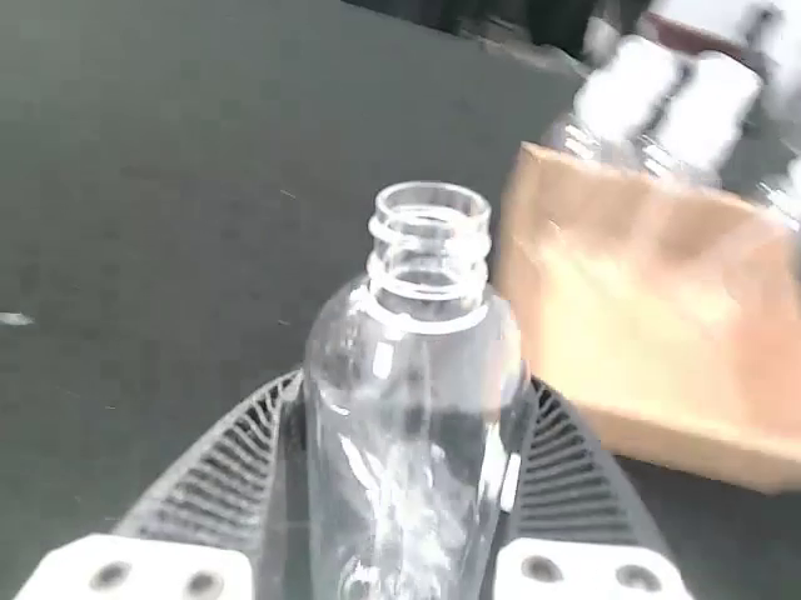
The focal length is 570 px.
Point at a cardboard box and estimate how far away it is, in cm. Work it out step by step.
Pixel: (651, 339)
Edge pixels: (624, 453), (691, 189)
Size in pixels = sqrt((691 - 624)^2 + (453 - 189)^2) = 272 px
Physical size: about 15.9 cm
Depth = focal length * physical size / size in pixels = 570 * 15.9 / 272 = 33.3 cm
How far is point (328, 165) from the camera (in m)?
0.385
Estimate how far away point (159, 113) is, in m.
0.404
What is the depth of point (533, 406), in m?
0.111
